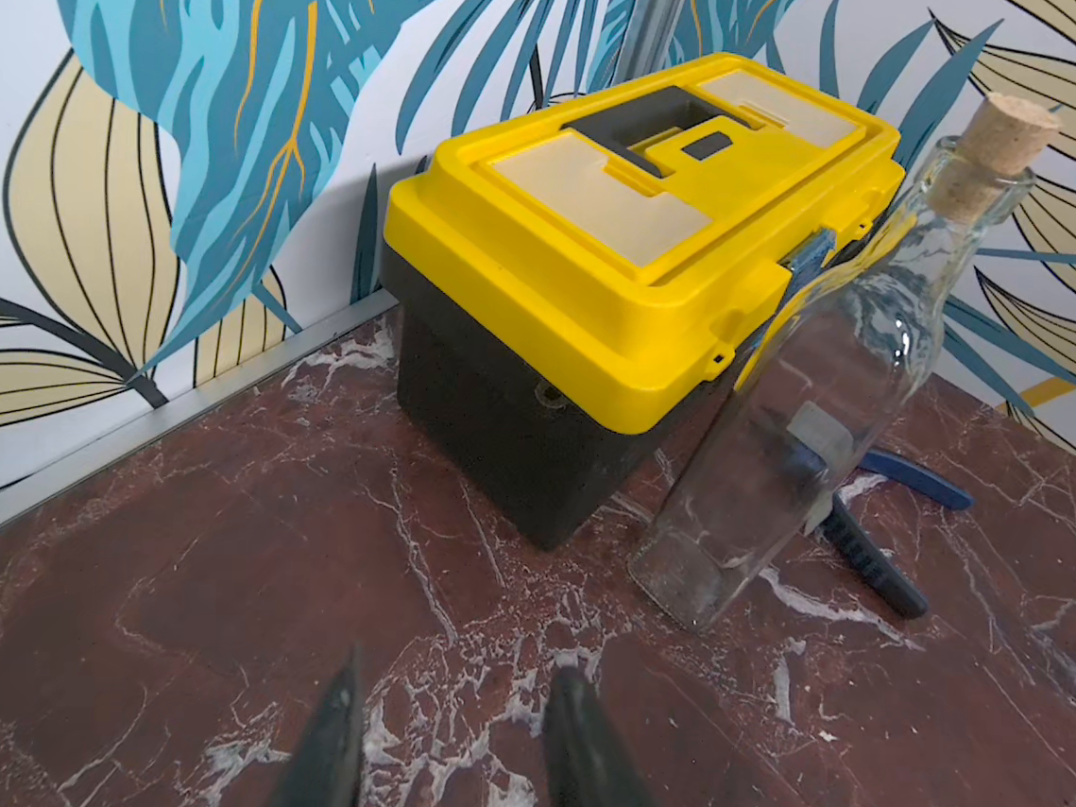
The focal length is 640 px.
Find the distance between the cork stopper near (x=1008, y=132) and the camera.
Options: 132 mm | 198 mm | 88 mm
198 mm
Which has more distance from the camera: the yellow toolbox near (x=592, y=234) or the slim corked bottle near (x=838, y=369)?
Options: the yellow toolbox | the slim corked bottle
the yellow toolbox
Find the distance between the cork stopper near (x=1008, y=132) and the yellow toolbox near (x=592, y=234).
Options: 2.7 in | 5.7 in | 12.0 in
5.7 in
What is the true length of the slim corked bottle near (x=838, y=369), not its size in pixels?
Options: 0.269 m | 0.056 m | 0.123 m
0.269 m
